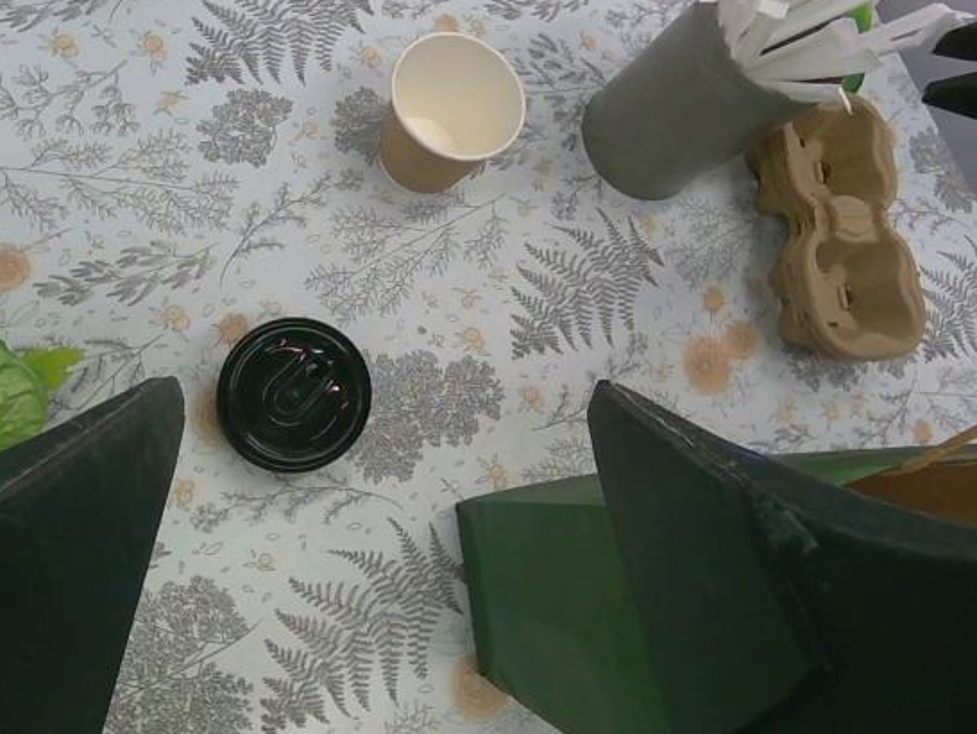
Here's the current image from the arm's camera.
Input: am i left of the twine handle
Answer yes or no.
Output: Yes
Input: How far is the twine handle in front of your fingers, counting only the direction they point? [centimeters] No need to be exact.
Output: 4 centimeters
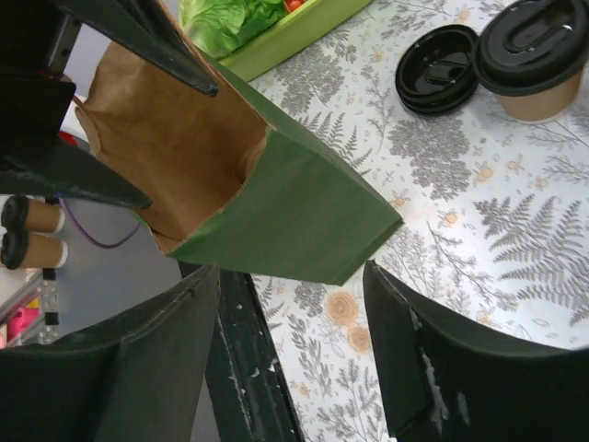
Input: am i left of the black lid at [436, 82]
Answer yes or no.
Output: Yes
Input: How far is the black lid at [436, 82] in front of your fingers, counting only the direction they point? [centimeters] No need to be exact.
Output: 29 centimeters
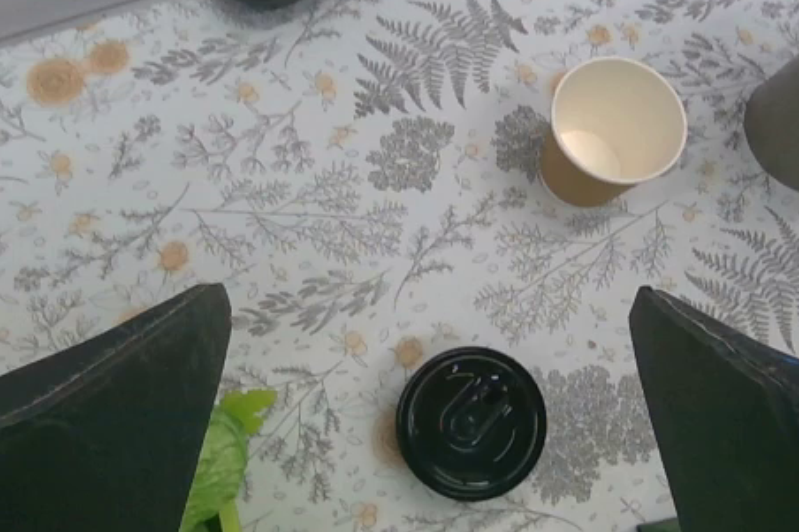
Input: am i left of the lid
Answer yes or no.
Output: Yes
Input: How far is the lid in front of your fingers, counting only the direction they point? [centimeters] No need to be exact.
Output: 10 centimeters
